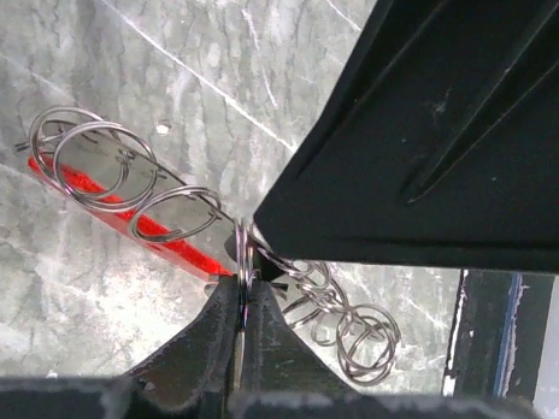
Estimate how far from the lens pixel [206, 37] is. Give it in centimeters.
=> 22.8
which one closer to camera, pixel [431, 232] or pixel [295, 6]?
=> pixel [431, 232]
closer to camera: pixel [228, 153] or pixel [60, 219]?
=> pixel [60, 219]
Camera distance of pixel [34, 113] (centimeters)?
=> 19.0
At what distance from the camera does pixel [417, 366] appear (centimeters)?
=> 33.3
